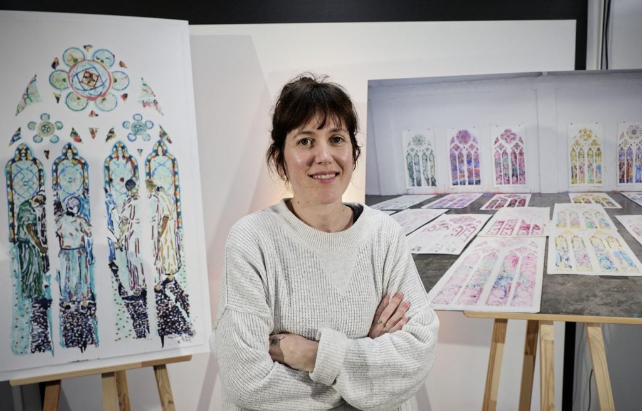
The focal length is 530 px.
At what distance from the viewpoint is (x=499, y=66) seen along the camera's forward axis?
265cm

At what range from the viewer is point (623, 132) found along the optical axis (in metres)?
2.00

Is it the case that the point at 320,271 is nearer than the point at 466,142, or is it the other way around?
the point at 320,271

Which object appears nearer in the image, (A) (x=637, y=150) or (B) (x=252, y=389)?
(B) (x=252, y=389)

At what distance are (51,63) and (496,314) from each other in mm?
2003

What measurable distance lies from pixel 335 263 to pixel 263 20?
1.65 meters

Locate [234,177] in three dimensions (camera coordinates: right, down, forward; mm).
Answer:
(-473, -150, 2867)

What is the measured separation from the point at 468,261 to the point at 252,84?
144 cm

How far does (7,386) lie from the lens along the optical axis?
2688 mm

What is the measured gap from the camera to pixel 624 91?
79.1 inches

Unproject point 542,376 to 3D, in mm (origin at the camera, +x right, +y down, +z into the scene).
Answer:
(874, 675, 2074)

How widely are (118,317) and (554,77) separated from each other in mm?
1963

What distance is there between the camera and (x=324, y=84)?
5.49 ft

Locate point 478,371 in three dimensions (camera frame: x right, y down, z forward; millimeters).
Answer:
(871, 918, 2918)

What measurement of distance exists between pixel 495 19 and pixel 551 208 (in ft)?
3.74

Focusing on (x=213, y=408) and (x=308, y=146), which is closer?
(x=308, y=146)

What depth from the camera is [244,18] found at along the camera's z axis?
279 cm

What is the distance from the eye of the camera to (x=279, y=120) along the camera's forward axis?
1692mm

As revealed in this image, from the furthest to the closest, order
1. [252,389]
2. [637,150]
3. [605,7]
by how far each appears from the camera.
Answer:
[605,7]
[637,150]
[252,389]

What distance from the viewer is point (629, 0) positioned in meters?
2.51

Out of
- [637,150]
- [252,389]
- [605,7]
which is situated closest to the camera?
[252,389]

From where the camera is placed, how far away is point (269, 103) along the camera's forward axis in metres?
2.80

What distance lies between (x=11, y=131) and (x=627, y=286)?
2367 mm
